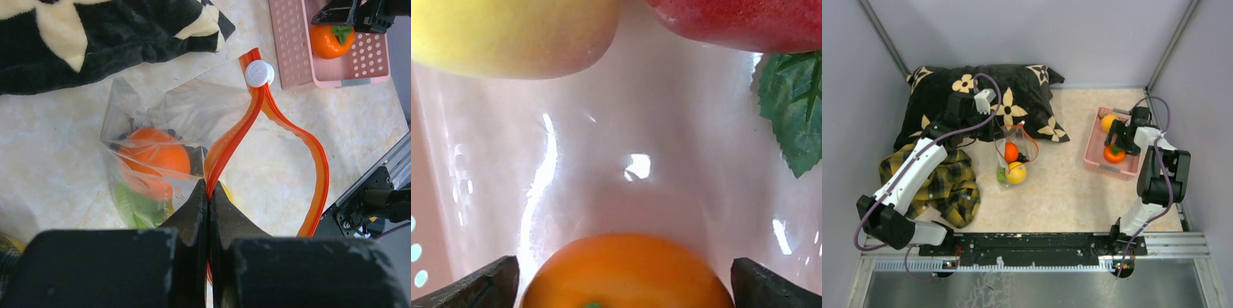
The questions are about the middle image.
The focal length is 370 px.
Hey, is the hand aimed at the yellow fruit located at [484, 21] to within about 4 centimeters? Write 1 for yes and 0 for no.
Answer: 0
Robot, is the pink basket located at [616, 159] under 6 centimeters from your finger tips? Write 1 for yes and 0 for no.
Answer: 1
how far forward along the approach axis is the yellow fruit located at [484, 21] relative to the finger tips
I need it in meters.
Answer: 0.012 meters
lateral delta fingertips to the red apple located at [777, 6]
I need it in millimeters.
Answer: right 35 millimeters
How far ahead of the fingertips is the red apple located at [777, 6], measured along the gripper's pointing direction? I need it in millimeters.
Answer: 5 millimeters
